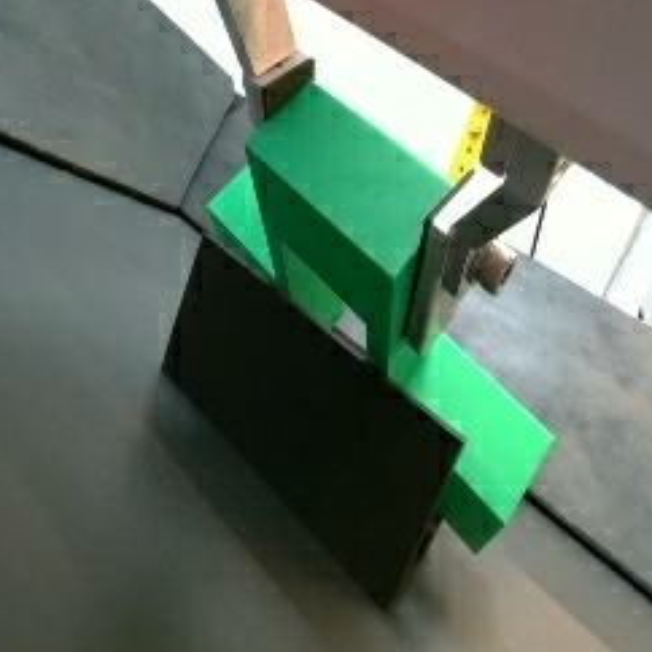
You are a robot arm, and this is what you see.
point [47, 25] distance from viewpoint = 0.385 meters.
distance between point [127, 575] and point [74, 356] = 0.083 meters.
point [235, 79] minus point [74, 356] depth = 0.606 meters.
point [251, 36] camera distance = 0.176 meters.
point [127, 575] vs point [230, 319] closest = Point [127, 575].
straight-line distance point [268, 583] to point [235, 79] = 0.765 meters.
